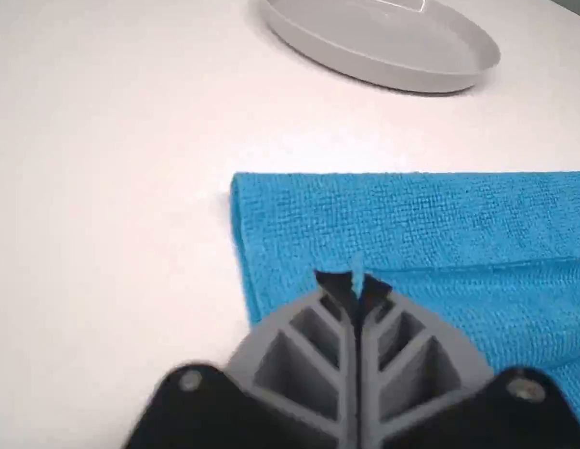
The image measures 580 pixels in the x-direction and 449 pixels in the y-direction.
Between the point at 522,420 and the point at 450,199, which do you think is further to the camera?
the point at 450,199

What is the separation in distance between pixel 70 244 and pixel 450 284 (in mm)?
128

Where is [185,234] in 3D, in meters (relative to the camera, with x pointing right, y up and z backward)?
(-0.037, -0.004, -0.168)

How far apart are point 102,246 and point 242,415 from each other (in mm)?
100

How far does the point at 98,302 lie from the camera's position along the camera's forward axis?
0.143 meters

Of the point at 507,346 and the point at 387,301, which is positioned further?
the point at 507,346

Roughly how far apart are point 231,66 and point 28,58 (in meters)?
0.103

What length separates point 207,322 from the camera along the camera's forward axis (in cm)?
14.5

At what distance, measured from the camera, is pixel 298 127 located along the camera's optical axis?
0.228 m

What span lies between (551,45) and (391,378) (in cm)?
48.3

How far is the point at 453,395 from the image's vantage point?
0.077 meters

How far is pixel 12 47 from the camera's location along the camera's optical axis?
22.9cm

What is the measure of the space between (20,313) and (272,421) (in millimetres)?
95

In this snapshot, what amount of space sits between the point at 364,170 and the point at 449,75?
0.105 m

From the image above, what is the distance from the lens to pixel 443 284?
16.2 centimetres

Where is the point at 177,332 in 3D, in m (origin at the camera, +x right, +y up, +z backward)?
(-0.033, -0.031, -0.141)

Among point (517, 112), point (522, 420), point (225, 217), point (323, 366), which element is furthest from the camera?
point (517, 112)

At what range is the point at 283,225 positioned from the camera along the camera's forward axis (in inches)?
6.70

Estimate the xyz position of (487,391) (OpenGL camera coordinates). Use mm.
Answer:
(31, -28, -74)

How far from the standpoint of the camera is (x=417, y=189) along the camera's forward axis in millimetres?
191

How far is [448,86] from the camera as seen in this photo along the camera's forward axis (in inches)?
10.94

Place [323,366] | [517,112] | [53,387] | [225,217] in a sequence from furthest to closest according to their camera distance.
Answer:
[517,112]
[225,217]
[53,387]
[323,366]

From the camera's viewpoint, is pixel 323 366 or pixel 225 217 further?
pixel 225 217
